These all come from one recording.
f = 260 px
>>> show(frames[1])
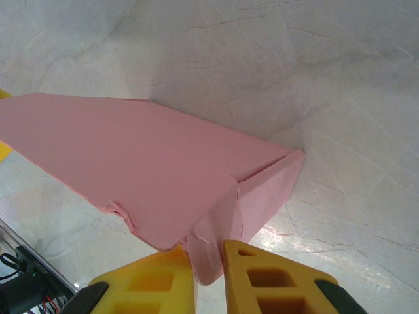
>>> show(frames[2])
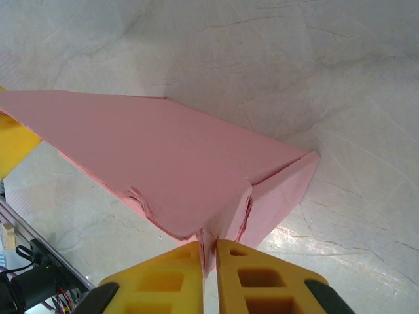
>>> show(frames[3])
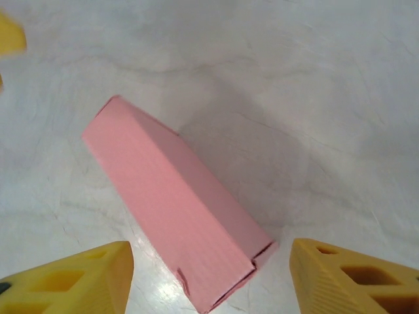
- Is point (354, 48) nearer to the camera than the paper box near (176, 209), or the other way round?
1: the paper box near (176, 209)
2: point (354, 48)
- 1: the paper box near (176, 209)
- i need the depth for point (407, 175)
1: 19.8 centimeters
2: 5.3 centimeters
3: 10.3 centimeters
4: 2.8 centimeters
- 1: 19.8 centimeters
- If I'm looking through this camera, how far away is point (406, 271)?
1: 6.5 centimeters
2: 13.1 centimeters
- 1: 6.5 centimeters
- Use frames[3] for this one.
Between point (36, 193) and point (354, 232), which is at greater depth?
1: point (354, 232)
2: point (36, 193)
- 2: point (36, 193)
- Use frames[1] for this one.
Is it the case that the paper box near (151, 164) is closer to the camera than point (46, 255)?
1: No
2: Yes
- 2: Yes
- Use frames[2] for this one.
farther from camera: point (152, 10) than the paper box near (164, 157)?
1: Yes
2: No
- 1: Yes
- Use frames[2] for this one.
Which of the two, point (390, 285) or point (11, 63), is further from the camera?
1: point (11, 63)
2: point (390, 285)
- 1: point (11, 63)
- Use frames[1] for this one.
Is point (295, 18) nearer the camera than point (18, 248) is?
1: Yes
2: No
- 1: Yes
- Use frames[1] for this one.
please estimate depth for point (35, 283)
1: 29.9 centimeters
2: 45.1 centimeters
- 2: 45.1 centimeters
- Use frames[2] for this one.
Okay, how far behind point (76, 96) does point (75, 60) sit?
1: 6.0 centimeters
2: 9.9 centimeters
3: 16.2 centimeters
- 3: 16.2 centimeters
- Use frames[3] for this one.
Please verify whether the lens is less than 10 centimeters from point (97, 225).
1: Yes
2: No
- 2: No
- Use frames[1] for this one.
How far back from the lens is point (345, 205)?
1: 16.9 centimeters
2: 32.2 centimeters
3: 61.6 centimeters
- 1: 16.9 centimeters
